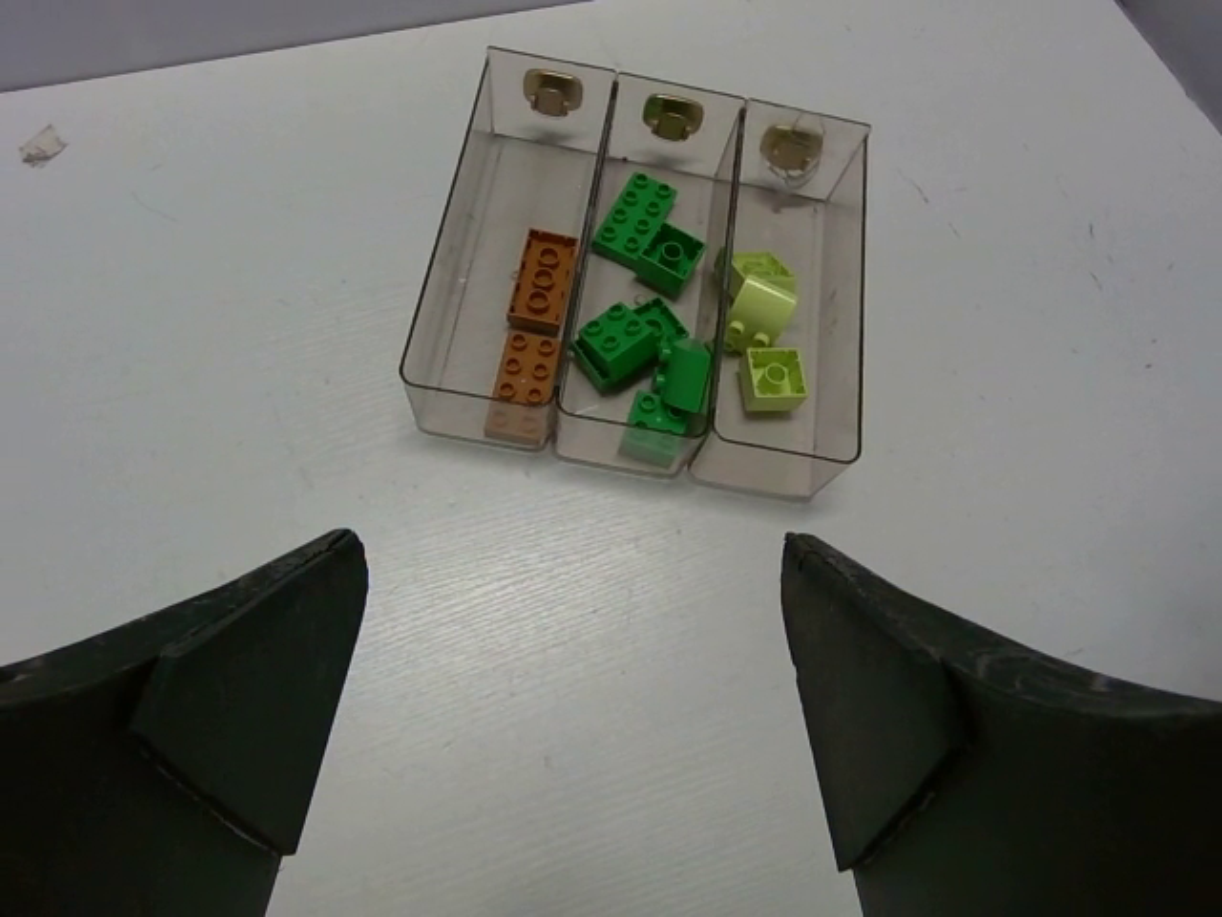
Operator: Sweeping your eyes across this photo in one direction, from which side, right or left, should you start so that the bright green lego at pixel x=770, y=373 is seen before the orange-brown lego at pixel x=545, y=272?
Robot: right
Operator: From the camera, which is not to the right of the other, the bright green lego at pixel x=770, y=373 or the orange-brown lego at pixel x=545, y=272?
Robot: the orange-brown lego
